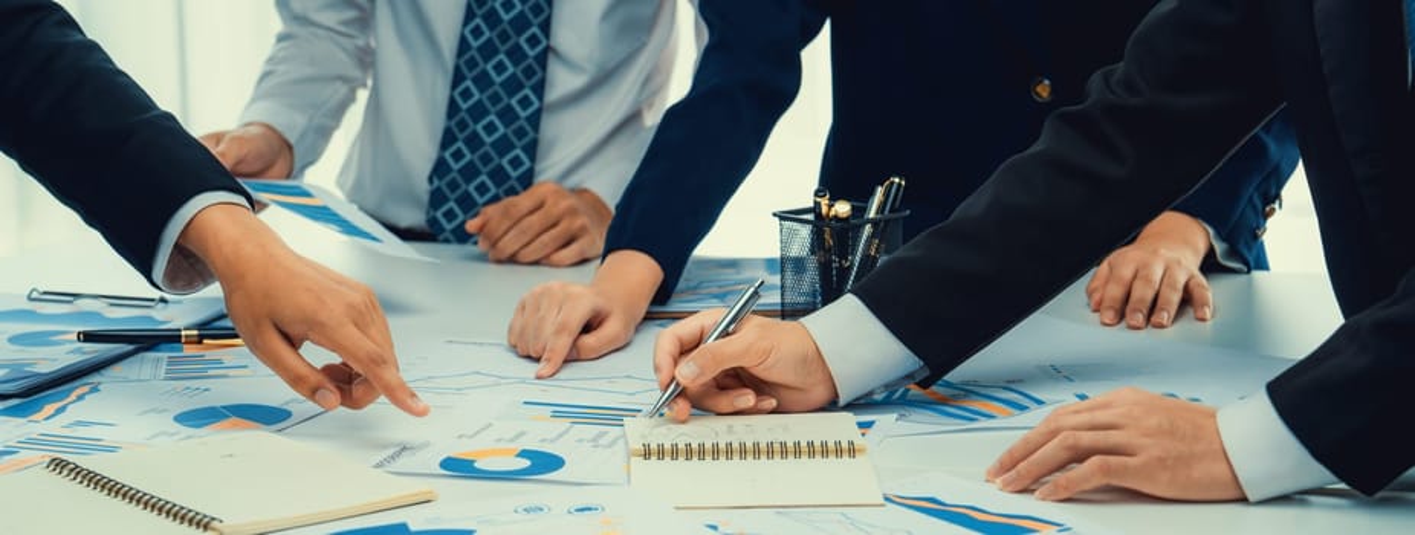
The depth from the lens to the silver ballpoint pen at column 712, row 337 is 1.33 metres.
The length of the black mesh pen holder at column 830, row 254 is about 0.11 metres.
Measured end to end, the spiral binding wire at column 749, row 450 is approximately 0.13 metres.
